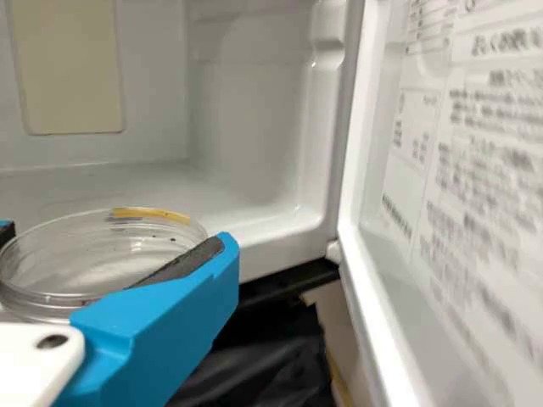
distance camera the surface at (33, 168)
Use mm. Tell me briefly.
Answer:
The surface at (33, 168) sits about 422 mm away.
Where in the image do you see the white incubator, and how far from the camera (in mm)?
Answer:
(246, 110), 390 mm
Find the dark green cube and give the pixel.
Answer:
This image doesn't seem to have a dark green cube in it.
